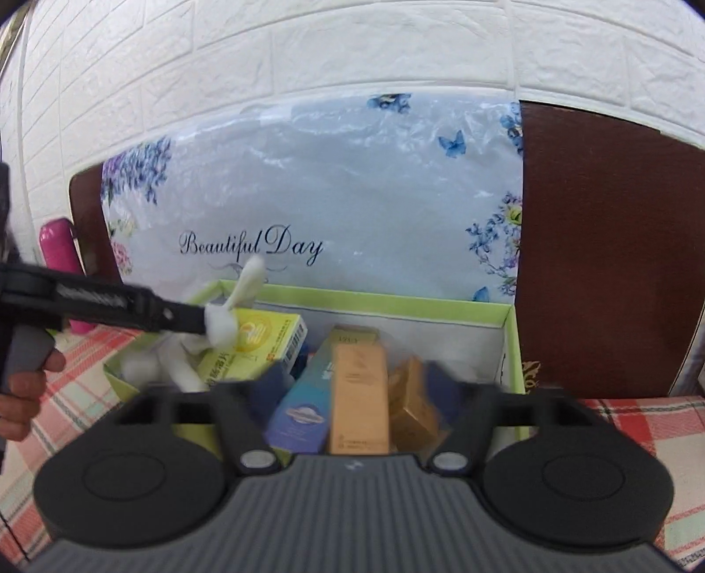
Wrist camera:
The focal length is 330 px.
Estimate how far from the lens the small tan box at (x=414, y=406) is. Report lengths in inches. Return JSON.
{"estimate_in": 7.5}

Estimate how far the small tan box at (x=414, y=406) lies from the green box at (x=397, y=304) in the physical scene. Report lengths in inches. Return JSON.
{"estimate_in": 3.6}

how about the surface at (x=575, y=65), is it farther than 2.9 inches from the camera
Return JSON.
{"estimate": true}

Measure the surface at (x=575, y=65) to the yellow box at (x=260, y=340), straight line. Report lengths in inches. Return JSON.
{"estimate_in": 12.7}

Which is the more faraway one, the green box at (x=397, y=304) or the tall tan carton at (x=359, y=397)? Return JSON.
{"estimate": "green box"}

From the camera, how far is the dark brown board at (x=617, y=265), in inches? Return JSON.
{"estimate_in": 7.6}

